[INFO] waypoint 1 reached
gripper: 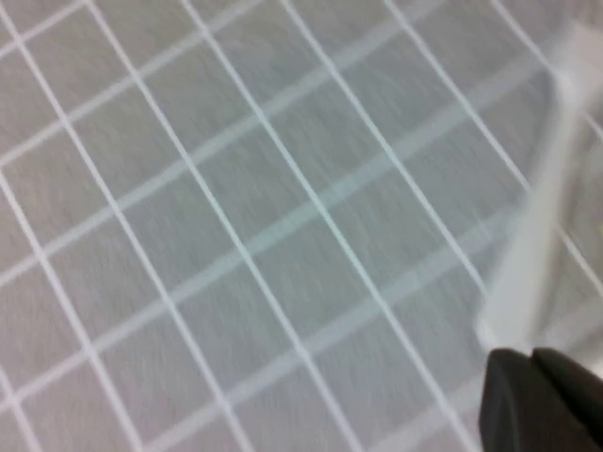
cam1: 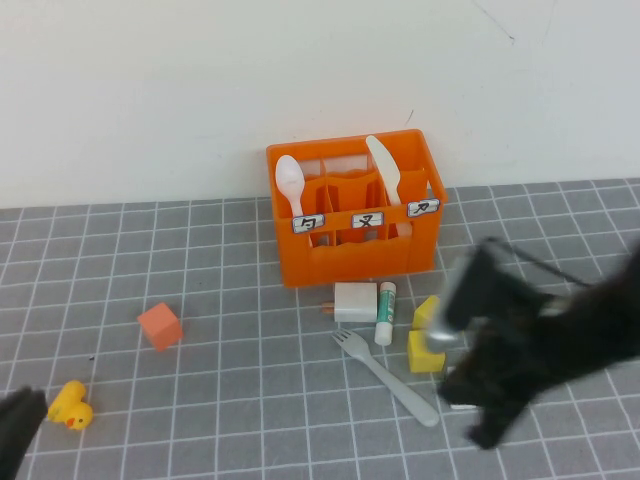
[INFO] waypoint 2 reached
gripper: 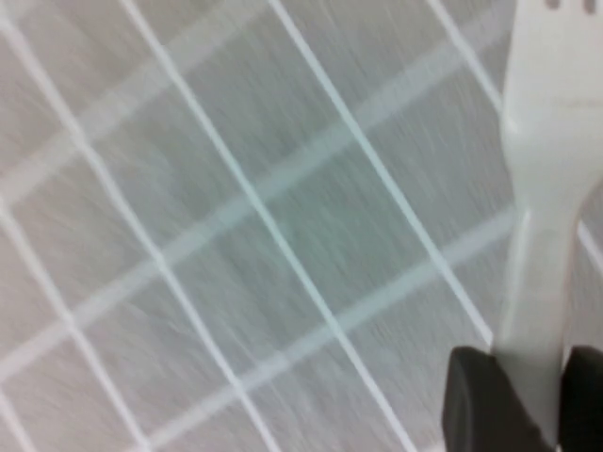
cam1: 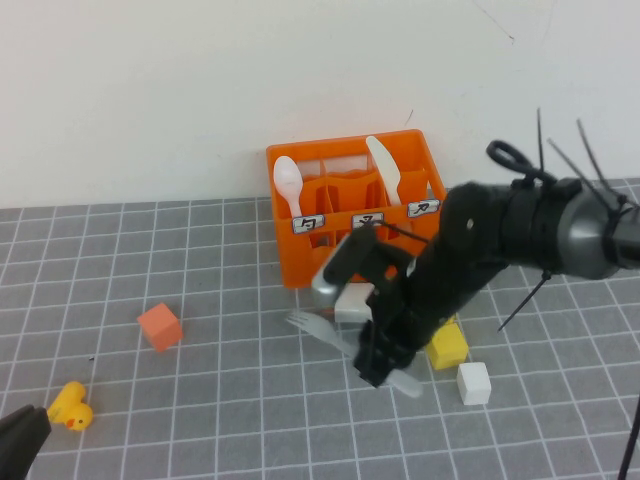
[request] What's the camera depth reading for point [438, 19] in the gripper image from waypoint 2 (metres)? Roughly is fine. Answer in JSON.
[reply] {"answer_m": 0.18}
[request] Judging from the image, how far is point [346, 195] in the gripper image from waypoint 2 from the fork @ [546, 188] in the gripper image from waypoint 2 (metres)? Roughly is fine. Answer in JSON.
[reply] {"answer_m": 0.08}
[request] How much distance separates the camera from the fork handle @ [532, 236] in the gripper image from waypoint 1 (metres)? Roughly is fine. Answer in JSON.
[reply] {"answer_m": 0.23}
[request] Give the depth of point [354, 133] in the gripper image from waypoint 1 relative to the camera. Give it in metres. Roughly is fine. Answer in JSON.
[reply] {"answer_m": 0.25}
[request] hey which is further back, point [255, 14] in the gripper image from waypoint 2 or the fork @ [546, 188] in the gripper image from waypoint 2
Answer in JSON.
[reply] {"answer": "point [255, 14] in the gripper image from waypoint 2"}
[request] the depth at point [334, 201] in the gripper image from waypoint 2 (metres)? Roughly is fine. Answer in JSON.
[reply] {"answer_m": 0.19}
